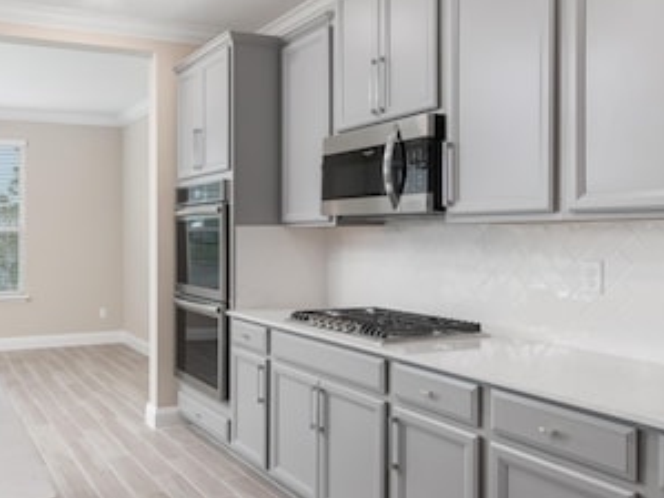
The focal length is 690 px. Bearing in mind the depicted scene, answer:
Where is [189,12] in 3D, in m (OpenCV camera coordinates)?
(-0.88, -1.45, 4.16)

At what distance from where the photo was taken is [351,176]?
323 cm

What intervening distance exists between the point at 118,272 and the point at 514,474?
654 cm

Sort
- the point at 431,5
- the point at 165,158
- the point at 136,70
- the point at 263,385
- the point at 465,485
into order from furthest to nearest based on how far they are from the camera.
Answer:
the point at 136,70
the point at 165,158
the point at 263,385
the point at 431,5
the point at 465,485

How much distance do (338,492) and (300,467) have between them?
32 cm

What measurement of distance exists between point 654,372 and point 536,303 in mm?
635

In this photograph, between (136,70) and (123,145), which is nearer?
(136,70)

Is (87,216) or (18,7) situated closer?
(18,7)

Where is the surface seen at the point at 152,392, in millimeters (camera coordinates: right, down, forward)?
(-1230, 970, 4597)

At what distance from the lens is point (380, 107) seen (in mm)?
3014

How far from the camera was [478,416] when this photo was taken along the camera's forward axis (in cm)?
224

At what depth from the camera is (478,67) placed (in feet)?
8.41

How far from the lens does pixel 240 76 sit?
387 centimetres

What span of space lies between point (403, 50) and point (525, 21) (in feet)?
2.02

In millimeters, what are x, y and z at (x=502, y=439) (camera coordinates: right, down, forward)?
(496, 565, 2160)

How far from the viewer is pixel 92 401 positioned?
17.0 feet

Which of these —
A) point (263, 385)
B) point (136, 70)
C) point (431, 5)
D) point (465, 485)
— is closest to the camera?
point (465, 485)

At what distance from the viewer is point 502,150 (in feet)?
8.14

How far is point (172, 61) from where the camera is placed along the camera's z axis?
4531mm

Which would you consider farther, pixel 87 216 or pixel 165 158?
pixel 87 216

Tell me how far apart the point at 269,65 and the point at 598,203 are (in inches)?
91.0

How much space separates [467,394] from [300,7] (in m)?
2.74

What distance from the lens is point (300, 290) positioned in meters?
4.16
